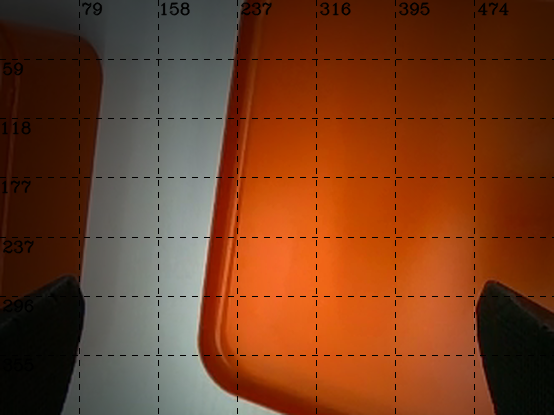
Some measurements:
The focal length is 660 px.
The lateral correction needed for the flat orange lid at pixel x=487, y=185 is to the right.
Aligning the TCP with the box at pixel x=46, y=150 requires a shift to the left.
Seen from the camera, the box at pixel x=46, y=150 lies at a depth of 29.2 centimeters.
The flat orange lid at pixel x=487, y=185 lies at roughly 24.5 centimeters from the camera.
